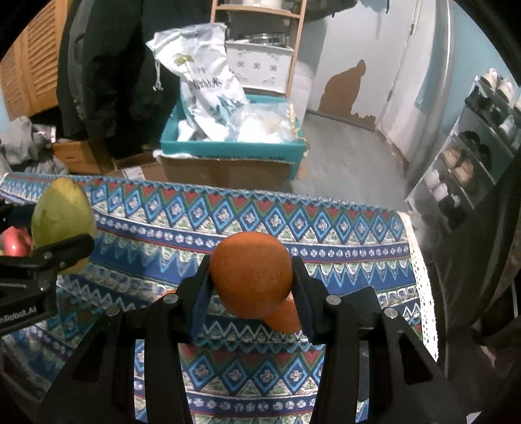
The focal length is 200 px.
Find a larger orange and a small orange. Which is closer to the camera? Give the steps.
Larger orange: pixel (250, 265), depth ≈ 9.1 cm
Small orange: pixel (283, 320), depth ≈ 18.1 cm
Compare the depths: 9.1 < 18.1
Answer: larger orange
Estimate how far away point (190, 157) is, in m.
0.441
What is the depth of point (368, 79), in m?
1.125
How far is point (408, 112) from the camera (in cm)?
106.5
